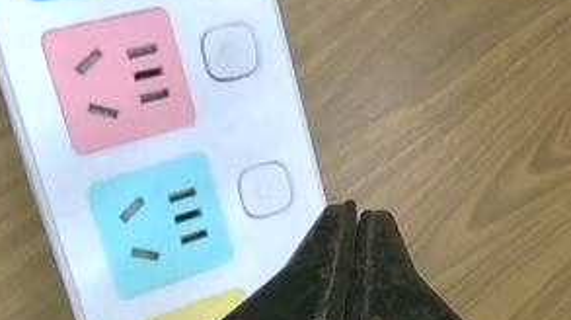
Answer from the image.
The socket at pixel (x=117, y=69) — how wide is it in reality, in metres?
Close to 0.033 metres.

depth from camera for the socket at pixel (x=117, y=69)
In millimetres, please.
The socket at pixel (x=117, y=69) sits about 205 millimetres away.

